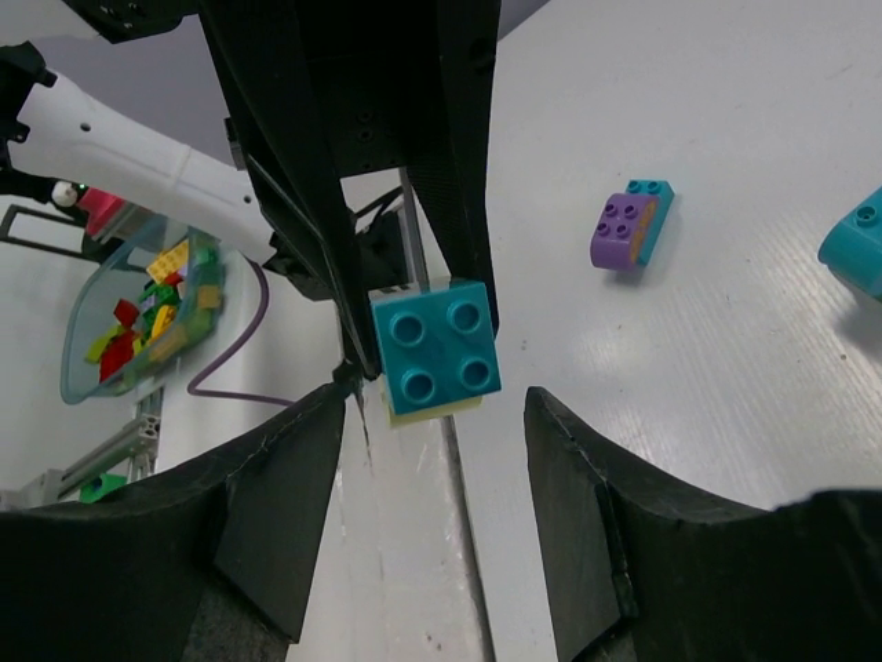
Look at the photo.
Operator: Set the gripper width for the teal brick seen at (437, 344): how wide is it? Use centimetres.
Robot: 3.1 centimetres
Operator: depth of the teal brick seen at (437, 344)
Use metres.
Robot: 0.147 metres
